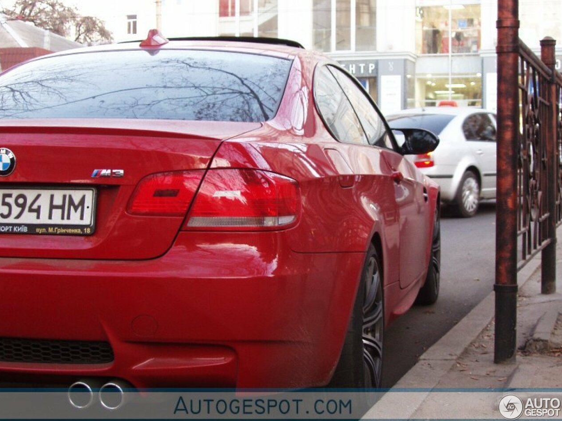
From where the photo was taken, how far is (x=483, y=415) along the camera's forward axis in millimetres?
3650

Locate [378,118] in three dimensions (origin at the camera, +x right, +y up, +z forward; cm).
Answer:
(55, 52, 504)

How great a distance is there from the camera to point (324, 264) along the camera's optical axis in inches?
123

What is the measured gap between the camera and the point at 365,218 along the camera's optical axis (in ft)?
11.7

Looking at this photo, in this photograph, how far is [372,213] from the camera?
3.69 meters

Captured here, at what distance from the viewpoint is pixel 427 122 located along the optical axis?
12.6m

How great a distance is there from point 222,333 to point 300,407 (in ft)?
2.33

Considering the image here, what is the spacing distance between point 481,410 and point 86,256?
5.91 feet

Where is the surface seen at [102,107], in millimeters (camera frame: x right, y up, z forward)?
(-670, 386, 3355)

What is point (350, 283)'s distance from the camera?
10.7 ft

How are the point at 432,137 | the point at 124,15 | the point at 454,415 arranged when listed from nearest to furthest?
the point at 454,415
the point at 432,137
the point at 124,15

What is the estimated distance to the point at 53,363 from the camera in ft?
9.75

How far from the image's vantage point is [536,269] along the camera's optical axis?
751 centimetres

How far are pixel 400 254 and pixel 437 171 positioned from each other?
8.11m

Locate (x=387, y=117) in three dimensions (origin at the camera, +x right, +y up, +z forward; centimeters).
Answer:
(156, 136, 1313)

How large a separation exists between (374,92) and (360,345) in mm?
32446

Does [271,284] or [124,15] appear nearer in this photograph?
[271,284]

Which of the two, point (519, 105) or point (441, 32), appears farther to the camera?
point (441, 32)

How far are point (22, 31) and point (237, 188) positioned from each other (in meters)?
31.2

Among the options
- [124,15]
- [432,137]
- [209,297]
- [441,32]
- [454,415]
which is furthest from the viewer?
[124,15]

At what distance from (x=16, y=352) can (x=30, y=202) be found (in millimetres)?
506

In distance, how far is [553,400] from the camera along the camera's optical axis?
3.75m

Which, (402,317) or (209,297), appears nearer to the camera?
(209,297)
